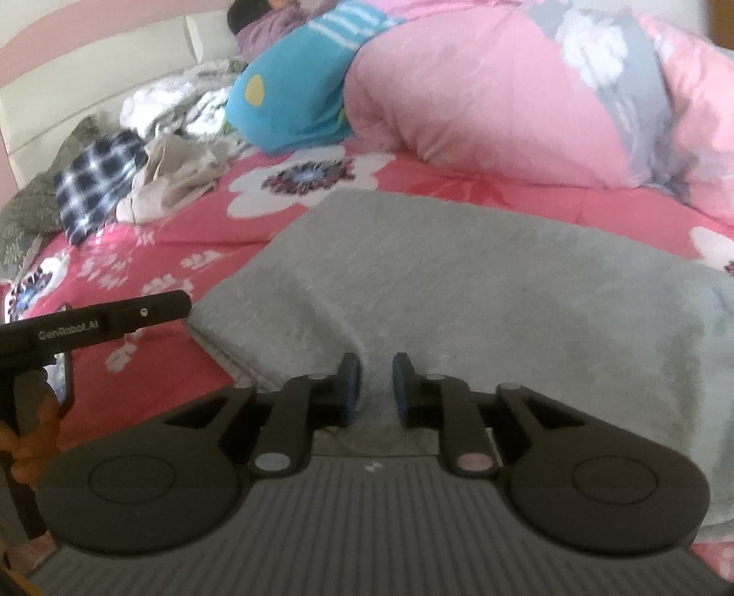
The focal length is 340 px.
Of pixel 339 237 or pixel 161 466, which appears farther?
pixel 339 237

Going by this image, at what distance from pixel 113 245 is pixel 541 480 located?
54.2 cm

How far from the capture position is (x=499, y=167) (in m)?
0.345

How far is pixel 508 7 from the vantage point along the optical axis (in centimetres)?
30.9

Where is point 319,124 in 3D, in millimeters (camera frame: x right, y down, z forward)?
(-83, -249, 475)

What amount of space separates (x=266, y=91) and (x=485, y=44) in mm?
344

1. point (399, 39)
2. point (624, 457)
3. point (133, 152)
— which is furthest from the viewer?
point (133, 152)

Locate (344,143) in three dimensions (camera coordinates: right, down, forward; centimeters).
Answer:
(-4.5, -22.7, 50.1)

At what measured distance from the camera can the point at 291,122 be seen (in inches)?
18.77

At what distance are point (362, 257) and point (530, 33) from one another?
13.06 inches

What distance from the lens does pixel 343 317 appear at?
0.189 m

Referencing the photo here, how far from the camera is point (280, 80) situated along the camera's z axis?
17.34 inches

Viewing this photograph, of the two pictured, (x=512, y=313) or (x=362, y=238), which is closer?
(x=512, y=313)

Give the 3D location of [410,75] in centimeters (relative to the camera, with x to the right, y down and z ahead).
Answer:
(4.3, -24.8, 34.3)

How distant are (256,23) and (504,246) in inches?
43.31

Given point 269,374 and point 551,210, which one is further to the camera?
point 551,210

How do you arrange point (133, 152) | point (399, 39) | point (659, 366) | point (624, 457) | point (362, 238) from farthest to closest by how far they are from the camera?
point (133, 152), point (399, 39), point (362, 238), point (659, 366), point (624, 457)

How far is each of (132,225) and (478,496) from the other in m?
0.537

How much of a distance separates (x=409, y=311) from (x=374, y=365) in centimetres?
4.3

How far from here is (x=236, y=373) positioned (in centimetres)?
18.6

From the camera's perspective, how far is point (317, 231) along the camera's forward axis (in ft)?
0.924

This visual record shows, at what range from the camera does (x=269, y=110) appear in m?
0.483

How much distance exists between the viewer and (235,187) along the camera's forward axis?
0.482 meters
